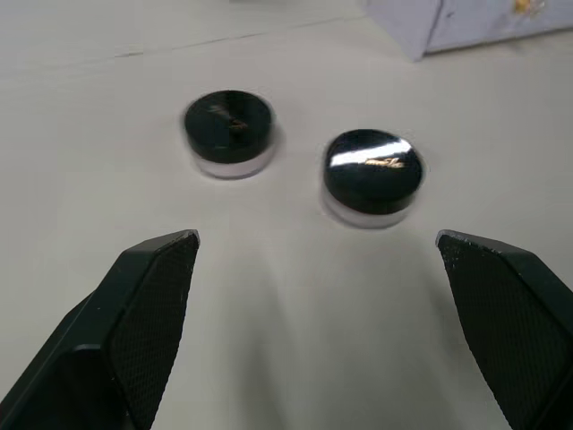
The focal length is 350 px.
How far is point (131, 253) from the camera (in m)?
0.073
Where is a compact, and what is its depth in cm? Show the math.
Position in the image: (372, 175)
Opposite edges: (371, 228), (374, 130)
Apparent size = √((374 − 371)² + (228 − 130)²) = 98 px
Real size ≈ 5.6 cm
Depth = focal length × real size / apparent size = 350 × 5.6 / 98 = 20.0 cm
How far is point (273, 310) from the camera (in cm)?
15.9
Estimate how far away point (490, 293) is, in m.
0.076
